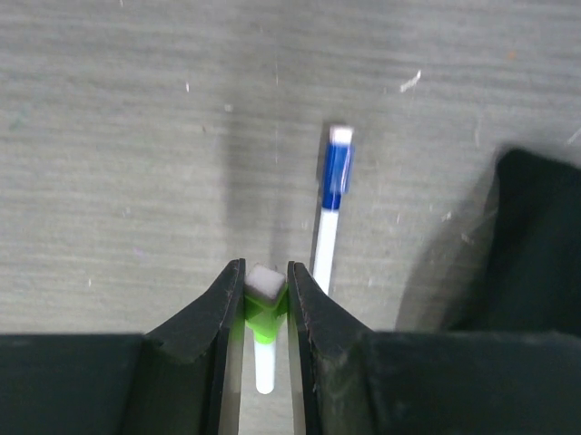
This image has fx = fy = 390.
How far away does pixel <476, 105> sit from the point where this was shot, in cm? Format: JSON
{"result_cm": 19.5}
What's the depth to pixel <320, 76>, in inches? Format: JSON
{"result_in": 7.4}
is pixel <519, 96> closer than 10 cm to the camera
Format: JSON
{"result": false}
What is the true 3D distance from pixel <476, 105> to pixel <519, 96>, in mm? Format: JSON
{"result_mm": 21}
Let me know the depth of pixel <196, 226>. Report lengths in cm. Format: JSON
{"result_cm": 20.5}
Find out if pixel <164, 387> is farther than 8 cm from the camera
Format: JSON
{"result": false}
